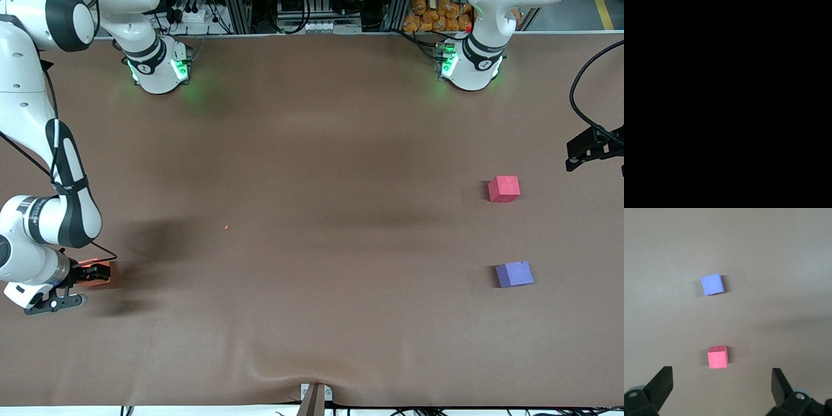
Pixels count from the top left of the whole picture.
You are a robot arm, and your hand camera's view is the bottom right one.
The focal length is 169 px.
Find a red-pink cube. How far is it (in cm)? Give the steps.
Location: (717, 358)
Edge pixels: (716, 345), (718, 368)
Apparent size = √((718 − 716)² + (368 − 345)²) = 23 px
Physical size ≈ 7.7 cm
Distance = focal length × physical size ÷ apparent size = 169 × 7.7 ÷ 23 = 56.6 cm
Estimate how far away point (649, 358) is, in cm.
63.8
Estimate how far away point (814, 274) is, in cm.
58.4
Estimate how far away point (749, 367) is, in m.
0.634
